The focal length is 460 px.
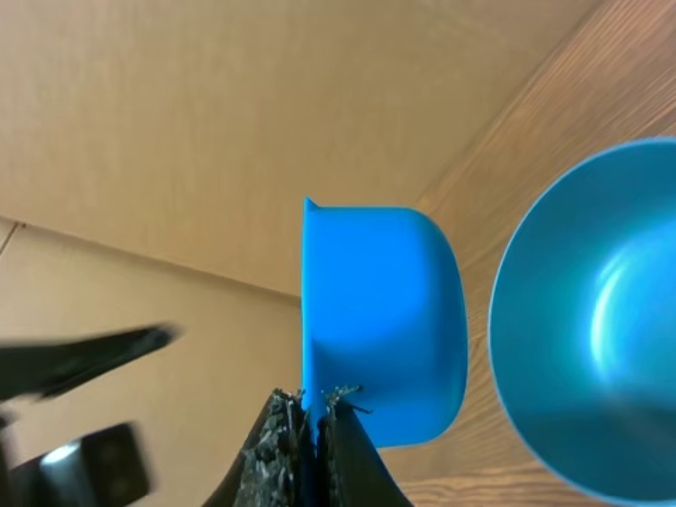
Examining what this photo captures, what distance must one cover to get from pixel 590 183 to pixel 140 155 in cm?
56.0

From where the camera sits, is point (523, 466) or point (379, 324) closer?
point (379, 324)

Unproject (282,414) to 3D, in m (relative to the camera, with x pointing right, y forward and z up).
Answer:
(-0.010, 0.077, -0.027)

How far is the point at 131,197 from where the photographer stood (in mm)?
702

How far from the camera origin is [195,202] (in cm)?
70.2

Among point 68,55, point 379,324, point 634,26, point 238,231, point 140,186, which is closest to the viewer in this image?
point 379,324

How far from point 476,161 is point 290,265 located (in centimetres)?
40.8

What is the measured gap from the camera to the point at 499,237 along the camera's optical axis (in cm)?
47.4

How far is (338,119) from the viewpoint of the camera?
554mm

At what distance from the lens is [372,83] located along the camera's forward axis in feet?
1.672

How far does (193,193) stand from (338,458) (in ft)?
2.185

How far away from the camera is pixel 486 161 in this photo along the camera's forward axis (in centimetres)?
52.9

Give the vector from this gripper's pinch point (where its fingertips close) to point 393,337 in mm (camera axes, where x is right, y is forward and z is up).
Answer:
(18, 24, 13)

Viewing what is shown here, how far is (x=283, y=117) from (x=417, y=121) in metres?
0.162

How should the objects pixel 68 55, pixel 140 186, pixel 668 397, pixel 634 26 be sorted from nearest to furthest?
pixel 668 397 → pixel 634 26 → pixel 68 55 → pixel 140 186

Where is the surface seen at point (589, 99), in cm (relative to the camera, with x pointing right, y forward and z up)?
(21.8, 40.1, 13.4)

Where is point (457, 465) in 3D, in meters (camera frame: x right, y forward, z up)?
(0.116, 0.451, -0.208)

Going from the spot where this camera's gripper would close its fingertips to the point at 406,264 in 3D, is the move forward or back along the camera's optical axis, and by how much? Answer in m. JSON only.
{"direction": "forward", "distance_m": 0.034}

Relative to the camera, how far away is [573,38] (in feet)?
1.430

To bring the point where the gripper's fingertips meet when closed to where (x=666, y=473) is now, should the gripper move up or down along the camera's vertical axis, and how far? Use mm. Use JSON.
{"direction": "down", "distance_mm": 63}

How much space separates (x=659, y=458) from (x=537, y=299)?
10.6cm

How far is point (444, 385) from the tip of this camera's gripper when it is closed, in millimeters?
41

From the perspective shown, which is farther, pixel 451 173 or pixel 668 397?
pixel 451 173

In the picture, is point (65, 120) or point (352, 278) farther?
point (65, 120)

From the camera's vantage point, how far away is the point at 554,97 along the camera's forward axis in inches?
17.51

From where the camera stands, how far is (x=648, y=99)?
0.345 meters

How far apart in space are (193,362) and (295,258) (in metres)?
0.267
